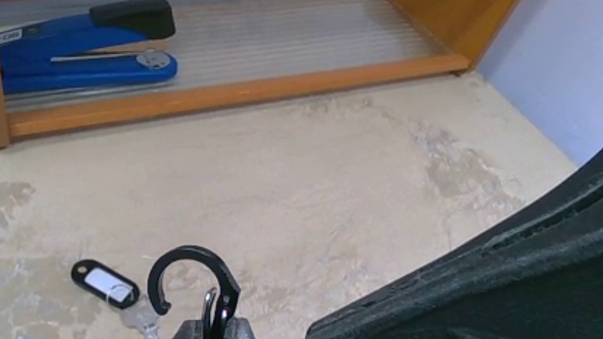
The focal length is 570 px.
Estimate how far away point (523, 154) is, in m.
0.568
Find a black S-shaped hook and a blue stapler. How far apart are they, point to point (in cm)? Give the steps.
Black S-shaped hook: at (229, 290), depth ≈ 14.2 cm
Blue stapler: at (51, 56), depth ≈ 44.0 cm
Offset across the image ≈ 21.4 cm
Depth offset = 44.0 - 14.2 = 29.8 cm
Total distance = √(offset across the image² + depth offset²) = √(21.4² + 29.8²) = 36.7 cm
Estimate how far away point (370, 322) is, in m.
0.124
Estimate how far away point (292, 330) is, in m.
0.387
